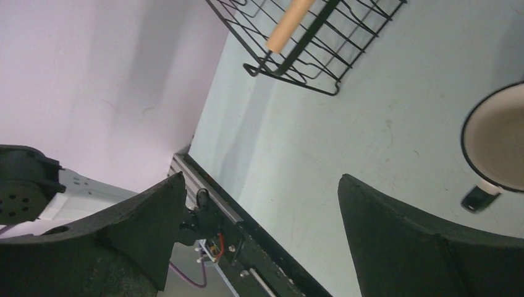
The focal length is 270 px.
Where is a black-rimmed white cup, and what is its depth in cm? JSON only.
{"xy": [492, 137], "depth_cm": 22.5}
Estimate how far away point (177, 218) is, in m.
0.135
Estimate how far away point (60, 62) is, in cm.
57.0
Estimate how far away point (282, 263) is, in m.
0.479
